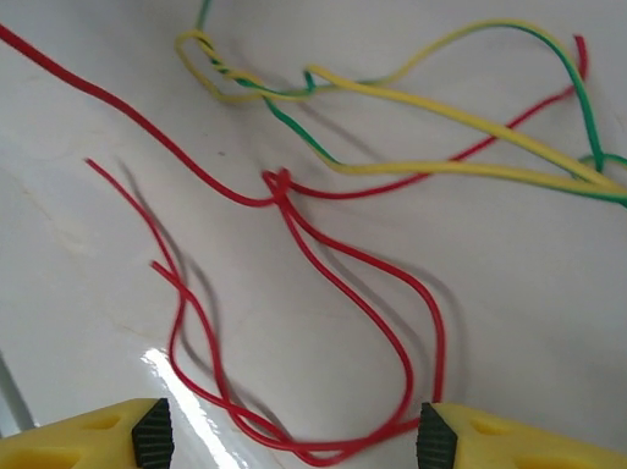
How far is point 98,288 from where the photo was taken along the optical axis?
0.21 m

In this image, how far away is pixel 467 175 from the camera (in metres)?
0.19

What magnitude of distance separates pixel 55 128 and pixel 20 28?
3.54 inches

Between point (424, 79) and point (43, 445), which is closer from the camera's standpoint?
point (43, 445)

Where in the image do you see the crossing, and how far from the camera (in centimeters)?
(279,182), 19.8 centimeters

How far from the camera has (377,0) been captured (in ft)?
0.74

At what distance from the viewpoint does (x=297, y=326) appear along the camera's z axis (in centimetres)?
18.3

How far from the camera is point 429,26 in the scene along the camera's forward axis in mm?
213

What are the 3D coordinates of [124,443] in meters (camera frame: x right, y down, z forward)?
(-0.029, 0.032, 0.070)

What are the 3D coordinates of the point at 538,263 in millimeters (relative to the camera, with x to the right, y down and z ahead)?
(78, 10, 169)

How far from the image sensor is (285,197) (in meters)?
0.20

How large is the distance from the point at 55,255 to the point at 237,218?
0.10 m

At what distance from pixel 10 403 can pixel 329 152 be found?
0.18 m

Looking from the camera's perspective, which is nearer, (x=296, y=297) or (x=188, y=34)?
(x=296, y=297)

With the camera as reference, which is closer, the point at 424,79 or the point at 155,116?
the point at 424,79

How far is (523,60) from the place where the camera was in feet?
0.64

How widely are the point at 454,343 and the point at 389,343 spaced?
22mm

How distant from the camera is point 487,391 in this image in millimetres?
159
